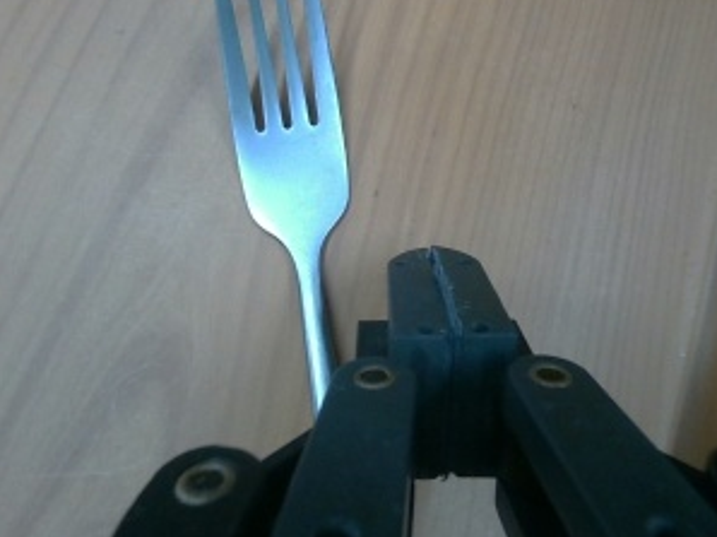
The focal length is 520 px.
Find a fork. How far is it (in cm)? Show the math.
Position in the image: (289, 140)
Edges: (246, 192), (348, 176)
Span in pixels = √((348 − 246)² + (192 − 176)²) = 103 px
True span ≈ 2.3 cm
Distance from the camera = focal length × true span ÷ span in pixels = 520 × 2.3 ÷ 103 = 11.6 cm
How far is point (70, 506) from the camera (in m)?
0.11
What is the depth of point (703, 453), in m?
0.12
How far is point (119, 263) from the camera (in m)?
0.12
